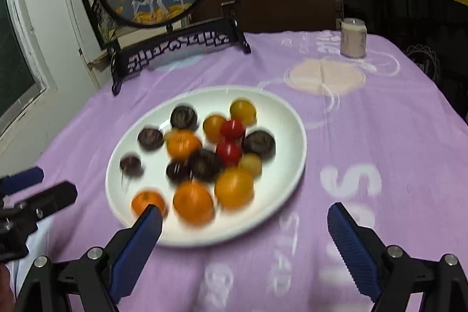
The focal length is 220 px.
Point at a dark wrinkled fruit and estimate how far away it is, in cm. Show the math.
Pixel: (205, 164)
Edge pixels: (195, 177), (213, 152)
Apparent span = √((213 − 195)² + (177 − 152)²) = 31 px
True span ≈ 3.4 cm
Distance from the camera = focal length × true span ÷ apparent span = 220 × 3.4 ÷ 31 = 24.1 cm
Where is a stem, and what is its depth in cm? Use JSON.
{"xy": [124, 178], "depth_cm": 25.9}
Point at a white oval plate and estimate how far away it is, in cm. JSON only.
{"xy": [286, 133], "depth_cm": 27.4}
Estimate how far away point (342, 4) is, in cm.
88.6
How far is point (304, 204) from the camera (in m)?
0.221
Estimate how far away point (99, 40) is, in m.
0.464
